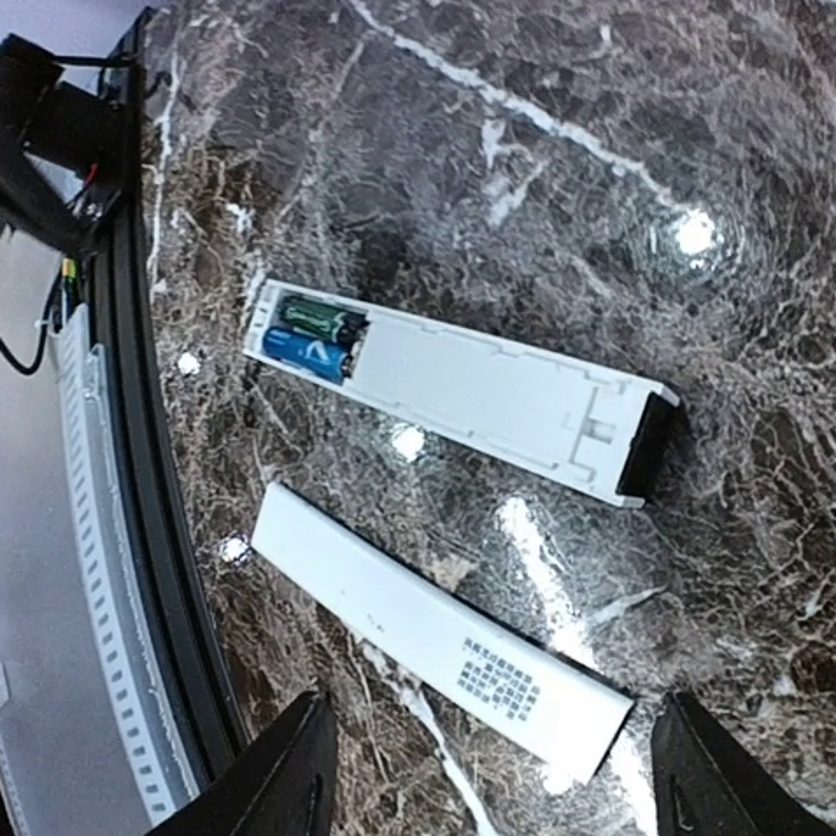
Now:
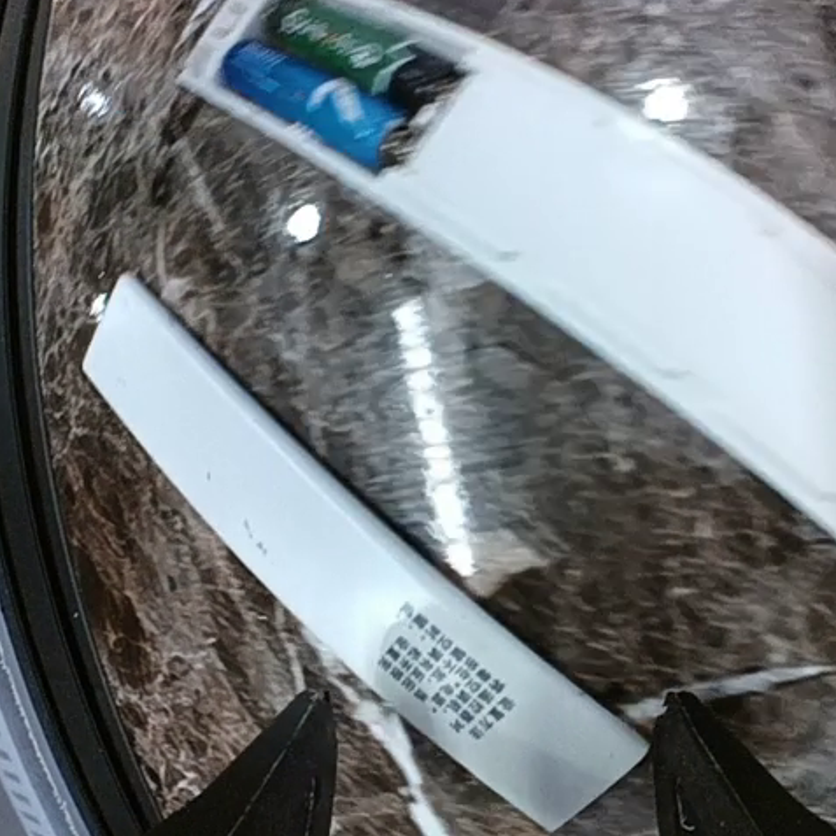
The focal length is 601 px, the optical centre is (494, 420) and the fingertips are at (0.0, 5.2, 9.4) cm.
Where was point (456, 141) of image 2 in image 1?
[369, 358]
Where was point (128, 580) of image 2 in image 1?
[261, 659]
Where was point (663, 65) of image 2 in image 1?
[477, 276]
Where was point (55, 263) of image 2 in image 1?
[192, 474]
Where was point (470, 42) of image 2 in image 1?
[368, 306]
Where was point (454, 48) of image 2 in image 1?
[362, 310]
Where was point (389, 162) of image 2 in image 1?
[344, 376]
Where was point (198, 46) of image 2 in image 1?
[249, 333]
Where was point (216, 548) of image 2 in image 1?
[310, 616]
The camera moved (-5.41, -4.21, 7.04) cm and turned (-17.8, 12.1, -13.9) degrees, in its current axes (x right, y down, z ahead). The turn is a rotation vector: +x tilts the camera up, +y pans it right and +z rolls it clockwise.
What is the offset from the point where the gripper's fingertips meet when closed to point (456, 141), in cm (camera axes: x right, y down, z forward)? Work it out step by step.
Match in image 1: (369, 358)
Lens distortion: noticeable, but triangulation still works here
With the camera's turn undone = (369, 358) rotated by (17.8, -12.1, 13.9) degrees = (256, 93)
Disparity in x = 256 - 456 = -200 px
Pixels from centre = 256 - 494 = -238 px
Depth = (focal length * move right - pixels from centre * move ahead) / disparity = (601 * (-5.41) - (-238) * 7.04) / (-200) = (-3251.41 - (-1675.52)) / (-200) = -1575.89 / (-200) = 7.9 cm
Right of the camera: about -0.5 cm
Down from the camera: about -3.9 cm
From the fingertips = (right, down, depth) - fingertips = (-0.5, -3.9, 7.9) - (0.0, 5.2, 9.4) = (-0.5, -9.1, -1.5) cm
Between the fingers? no
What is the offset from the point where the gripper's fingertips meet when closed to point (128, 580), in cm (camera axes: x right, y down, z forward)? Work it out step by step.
Match in image 1: (261, 659)
Lens distortion: noticeable, but triangulation still works here
With the camera's turn undone = (261, 659) rotated by (17.8, -12.1, 13.9) degrees = (87, 397)
Disparity in y = 397 - 580 = -183 px
Pixels from centre = 397 - 420 = -23 px
Depth = (focal length * move down - pixels from centre * move ahead) / disparity = (601 * (-4.21) - (-23) * 7.04) / (-183) = (-2530.21 - (-161.92)) / (-183) = -2368.29 / (-183) = 12.9 cm
Right of the camera: about -9.2 cm
Down from the camera: about 4.1 cm
From the fingertips = (right, down, depth) - fingertips = (-9.2, 4.1, 12.9) - (0.0, 5.2, 9.4) = (-9.2, -1.1, 3.5) cm
Between the fingers? no
